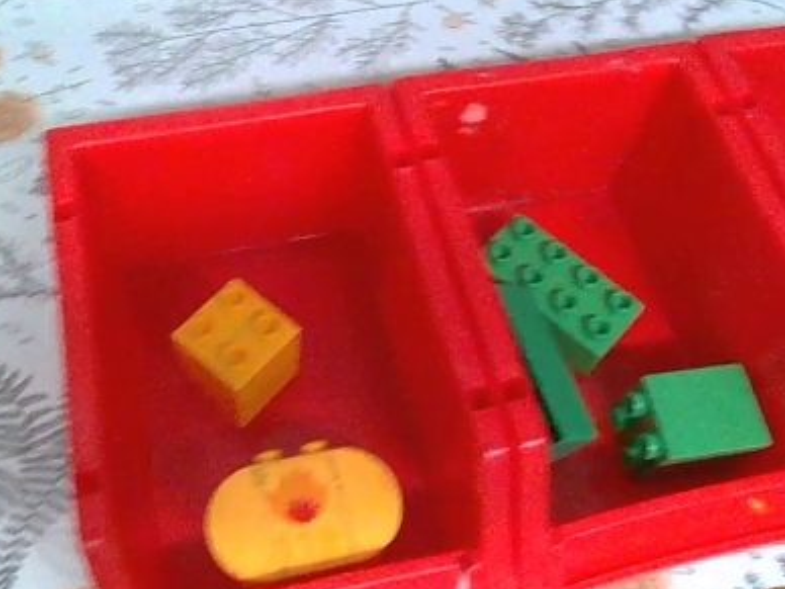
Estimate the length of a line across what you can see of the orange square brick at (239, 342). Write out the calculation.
True span: about 4.4 cm
Endpoints: (203, 304), (282, 388)
Span in the image = sqrt((282 - 203)^2 + (388 - 304)^2) = 115 px
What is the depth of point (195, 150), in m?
0.273
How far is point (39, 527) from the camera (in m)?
0.284
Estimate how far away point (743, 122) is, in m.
0.281
